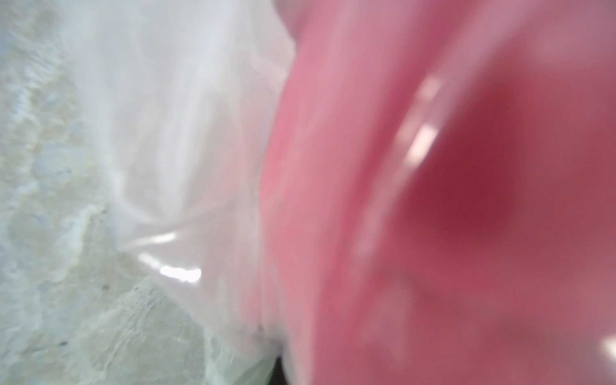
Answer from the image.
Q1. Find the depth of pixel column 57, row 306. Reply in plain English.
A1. Pixel column 57, row 306 appears at a camera distance of 3.0 inches.

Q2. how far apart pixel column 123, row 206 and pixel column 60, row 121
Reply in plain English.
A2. From pixel column 123, row 206 to pixel column 60, row 121 it is 1.3 inches.

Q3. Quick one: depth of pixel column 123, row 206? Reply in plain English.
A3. Relative to the camera, pixel column 123, row 206 sits at a depth of 3.2 inches.

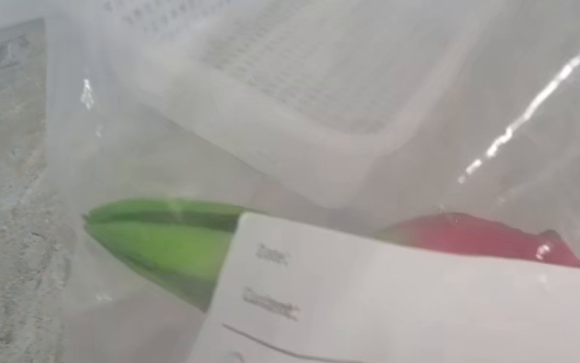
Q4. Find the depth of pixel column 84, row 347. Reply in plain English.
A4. Pixel column 84, row 347 appears at a camera distance of 11.7 inches.

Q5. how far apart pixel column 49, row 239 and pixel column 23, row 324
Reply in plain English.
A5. From pixel column 49, row 239 to pixel column 23, row 324 it is 2.1 inches.

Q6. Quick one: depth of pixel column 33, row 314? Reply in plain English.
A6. Relative to the camera, pixel column 33, row 314 sits at a depth of 12.2 inches.

